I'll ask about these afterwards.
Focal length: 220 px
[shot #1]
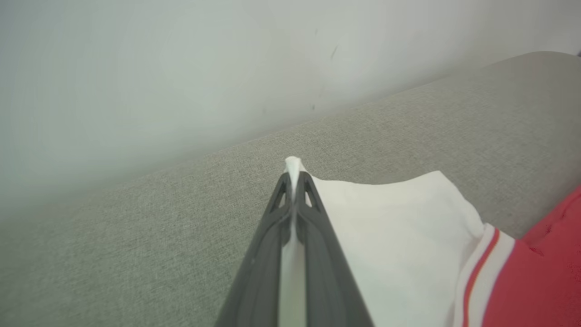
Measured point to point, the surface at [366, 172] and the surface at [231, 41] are 22.0 centimeters apart.
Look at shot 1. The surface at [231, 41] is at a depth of 26.0 centimeters.
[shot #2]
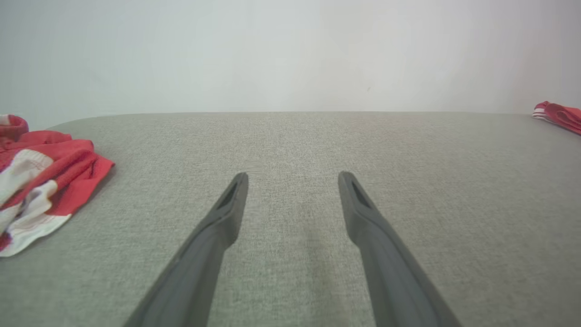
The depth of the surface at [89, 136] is 26.8 centimeters.
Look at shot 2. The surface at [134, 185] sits 18.4 centimeters from the camera.
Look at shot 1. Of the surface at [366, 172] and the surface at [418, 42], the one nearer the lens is the surface at [366, 172].
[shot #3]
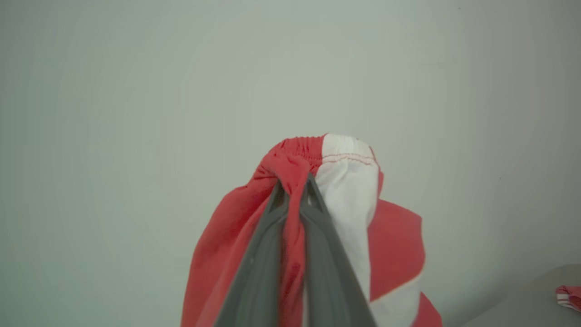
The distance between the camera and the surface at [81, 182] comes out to 33.8 centimeters.
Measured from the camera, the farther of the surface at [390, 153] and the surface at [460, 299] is the surface at [460, 299].
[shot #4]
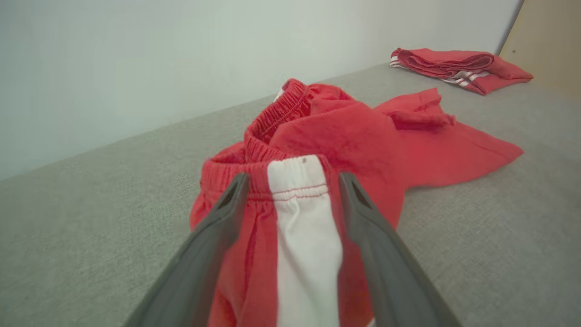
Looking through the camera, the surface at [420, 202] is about 17.7 centimeters away.
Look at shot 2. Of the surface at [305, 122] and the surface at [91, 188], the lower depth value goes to the surface at [91, 188].
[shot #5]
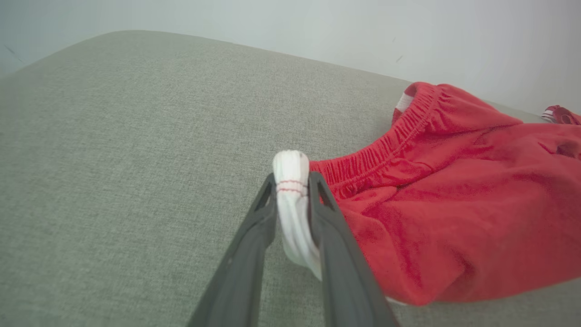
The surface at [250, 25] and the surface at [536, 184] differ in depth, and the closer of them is the surface at [536, 184].
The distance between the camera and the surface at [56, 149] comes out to 15.5 centimeters.
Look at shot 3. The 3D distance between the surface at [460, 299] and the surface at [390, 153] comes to 44.1 centimeters.
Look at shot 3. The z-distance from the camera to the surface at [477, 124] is 52.0 centimeters.
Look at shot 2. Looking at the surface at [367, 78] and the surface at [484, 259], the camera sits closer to the surface at [484, 259].
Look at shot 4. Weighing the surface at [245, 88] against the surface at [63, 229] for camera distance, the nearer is the surface at [63, 229].
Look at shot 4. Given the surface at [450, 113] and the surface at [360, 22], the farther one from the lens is the surface at [360, 22].
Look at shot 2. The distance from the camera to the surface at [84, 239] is 14.3 centimeters.
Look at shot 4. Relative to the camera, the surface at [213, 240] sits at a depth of 7.4 centimeters.
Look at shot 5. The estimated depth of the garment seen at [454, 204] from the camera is 12.7 centimeters.
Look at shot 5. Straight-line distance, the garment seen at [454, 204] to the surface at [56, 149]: 27.5 centimeters.
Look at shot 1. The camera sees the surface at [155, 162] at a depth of 32.4 centimeters.
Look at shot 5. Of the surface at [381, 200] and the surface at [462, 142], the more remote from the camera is the surface at [462, 142].
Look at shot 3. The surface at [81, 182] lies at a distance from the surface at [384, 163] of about 55.1 centimeters.
